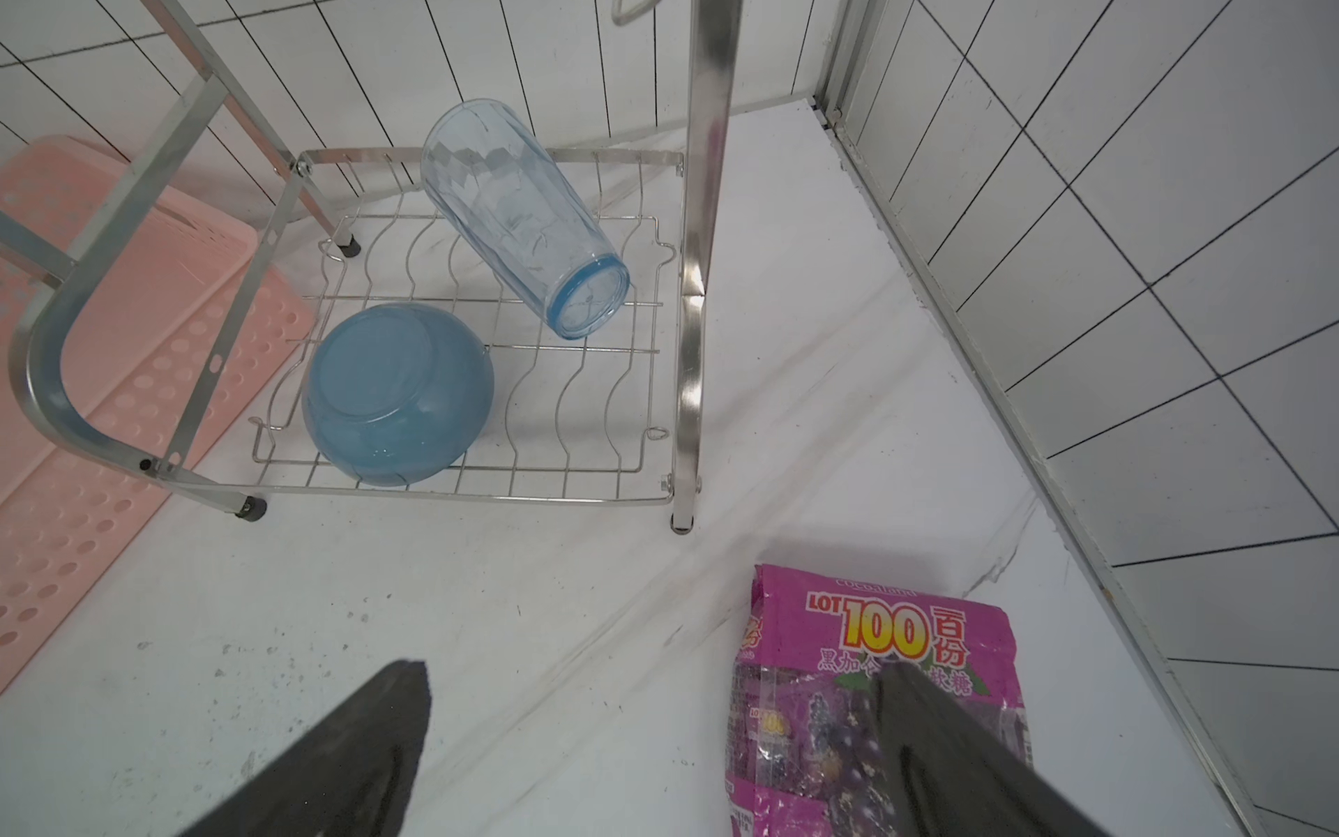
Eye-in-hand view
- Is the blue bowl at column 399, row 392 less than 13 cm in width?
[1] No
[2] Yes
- 2
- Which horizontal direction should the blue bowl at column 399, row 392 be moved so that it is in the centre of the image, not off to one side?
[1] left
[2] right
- 2
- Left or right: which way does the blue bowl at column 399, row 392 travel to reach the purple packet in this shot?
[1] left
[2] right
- 2
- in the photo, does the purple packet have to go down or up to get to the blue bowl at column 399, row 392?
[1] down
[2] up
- 2
